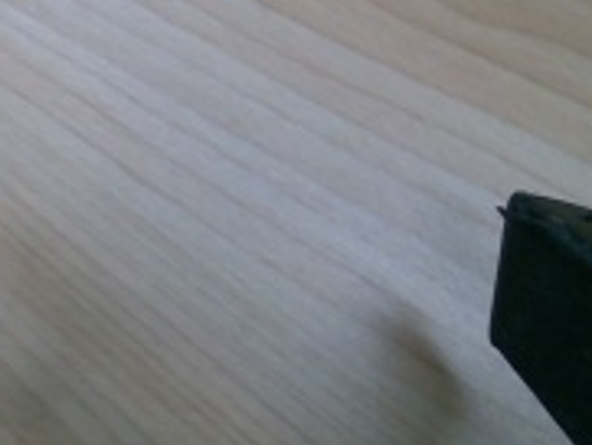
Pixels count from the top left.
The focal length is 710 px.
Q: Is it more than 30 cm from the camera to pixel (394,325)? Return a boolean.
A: False
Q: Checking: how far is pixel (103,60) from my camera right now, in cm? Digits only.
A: 13.6
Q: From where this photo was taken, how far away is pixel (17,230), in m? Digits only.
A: 0.121
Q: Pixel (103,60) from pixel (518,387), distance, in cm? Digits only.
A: 9.6
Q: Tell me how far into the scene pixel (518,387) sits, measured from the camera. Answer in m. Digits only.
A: 0.128
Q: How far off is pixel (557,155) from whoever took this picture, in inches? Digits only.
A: 5.7
